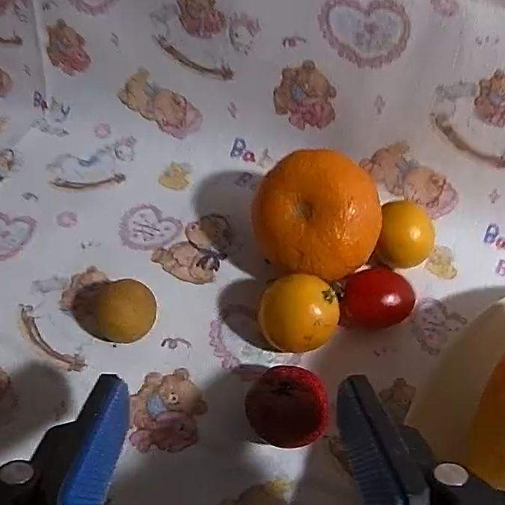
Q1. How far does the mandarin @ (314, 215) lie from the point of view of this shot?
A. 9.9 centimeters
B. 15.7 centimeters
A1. B.

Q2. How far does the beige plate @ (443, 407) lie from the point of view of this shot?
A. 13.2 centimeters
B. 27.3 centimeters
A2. A.

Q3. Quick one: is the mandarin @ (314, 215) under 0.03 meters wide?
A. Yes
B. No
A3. B.

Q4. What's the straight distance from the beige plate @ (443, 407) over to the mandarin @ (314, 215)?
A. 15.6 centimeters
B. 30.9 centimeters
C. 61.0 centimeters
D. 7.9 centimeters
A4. D.

